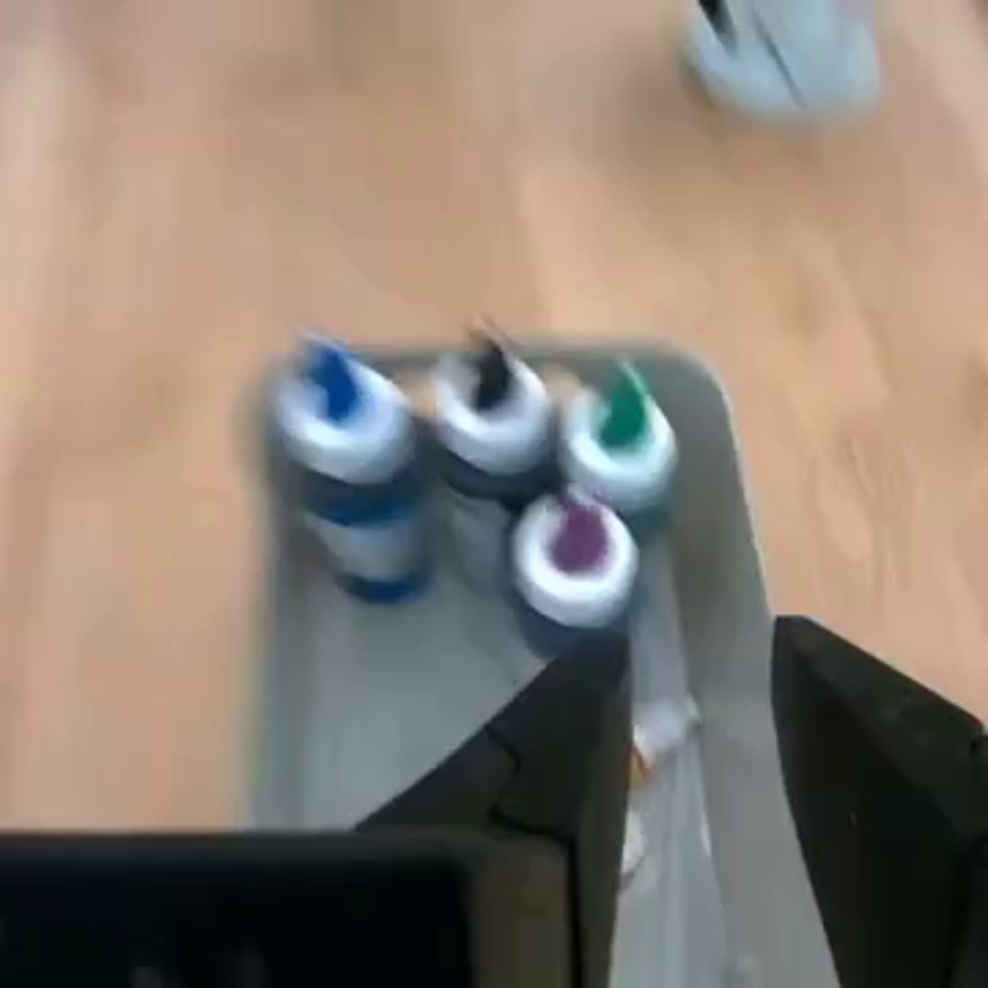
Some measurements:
Q: Lateral shift needed to align the end effector with the tray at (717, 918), in cm? Use signs: + is left.
A: -2.0
Q: In the gripper's own coordinates, how far up or down is the tray from its approach axis, in cm? Count up as positive.
A: -15.5
Q: How far is the tray beyond where the jaws currently end, along the gripper axis, in cm?
A: 10.9
